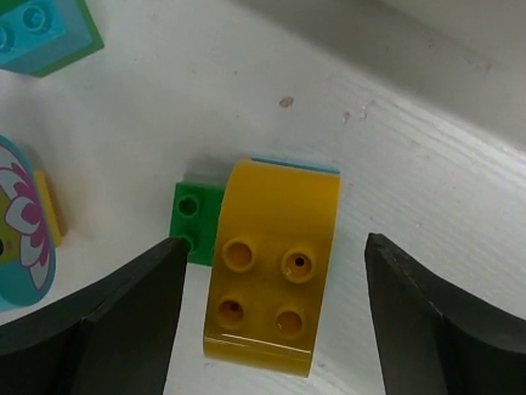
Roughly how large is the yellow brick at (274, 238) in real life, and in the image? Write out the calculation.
Physical size ~ 6.1 cm
Edge pixels: (253, 365), (286, 167)
Size in the image = sqrt((286 - 253)**2 + (365 - 167)**2) = 201 px
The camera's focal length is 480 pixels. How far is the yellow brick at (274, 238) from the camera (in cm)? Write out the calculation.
Depth = focal length * physical size / size in the image = 480 * 6.1 / 201 = 14.6 cm
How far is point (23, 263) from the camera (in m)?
0.168
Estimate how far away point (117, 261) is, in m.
0.206
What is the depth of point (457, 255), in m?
0.194
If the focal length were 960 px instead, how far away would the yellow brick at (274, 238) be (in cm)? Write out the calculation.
Depth = focal length * physical size / size in the image = 960 * 6.1 / 201 = 29.1 cm
